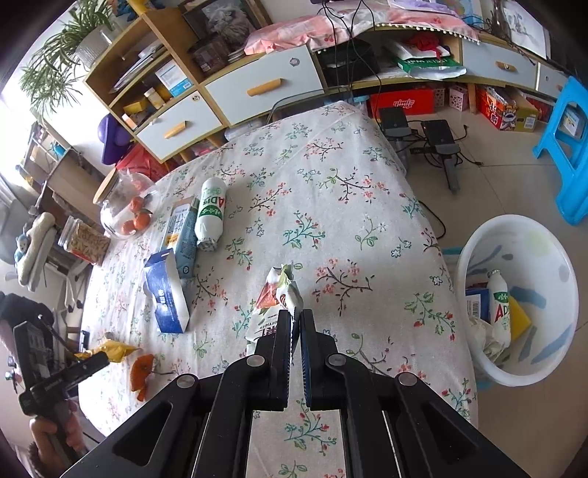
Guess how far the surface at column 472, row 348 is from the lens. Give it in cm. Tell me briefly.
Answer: Roughly 14 centimetres.
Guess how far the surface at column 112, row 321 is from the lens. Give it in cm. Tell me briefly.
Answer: Roughly 31 centimetres.
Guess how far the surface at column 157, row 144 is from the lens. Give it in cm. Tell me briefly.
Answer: Roughly 74 centimetres.
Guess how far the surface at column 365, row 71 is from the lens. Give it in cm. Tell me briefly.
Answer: Roughly 53 centimetres.
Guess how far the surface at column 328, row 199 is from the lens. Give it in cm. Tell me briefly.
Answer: Roughly 25 centimetres.
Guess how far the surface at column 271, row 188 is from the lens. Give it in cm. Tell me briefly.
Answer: Roughly 29 centimetres.
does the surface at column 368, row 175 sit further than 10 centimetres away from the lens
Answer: yes
